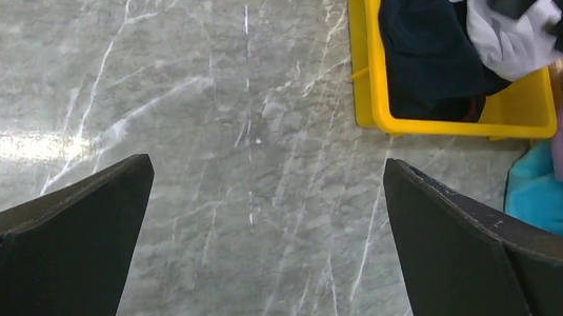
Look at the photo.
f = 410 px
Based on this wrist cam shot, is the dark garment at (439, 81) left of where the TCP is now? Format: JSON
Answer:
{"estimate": false}
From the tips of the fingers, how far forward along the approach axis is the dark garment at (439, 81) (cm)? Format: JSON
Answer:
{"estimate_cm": 19.0}
